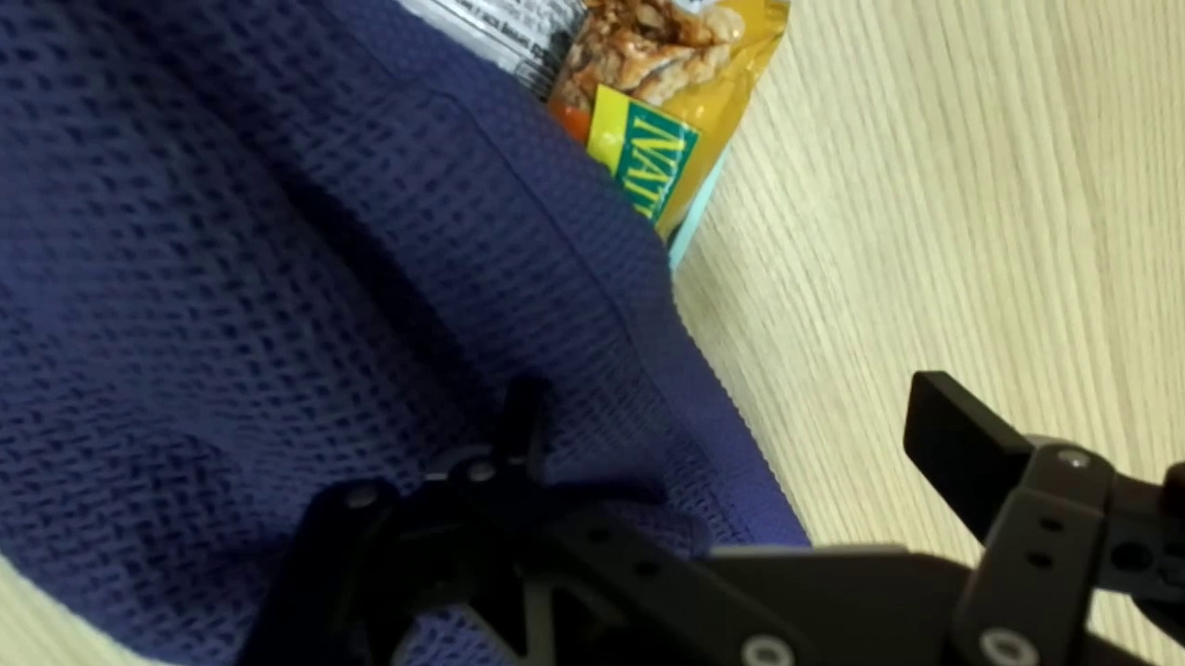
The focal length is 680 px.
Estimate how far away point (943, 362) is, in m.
0.229
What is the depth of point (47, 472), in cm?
13.6
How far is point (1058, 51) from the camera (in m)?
0.204
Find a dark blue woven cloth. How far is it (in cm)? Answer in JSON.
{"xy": [318, 241], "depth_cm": 12.9}
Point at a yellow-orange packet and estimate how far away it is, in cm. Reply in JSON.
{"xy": [668, 56], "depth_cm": 14.5}
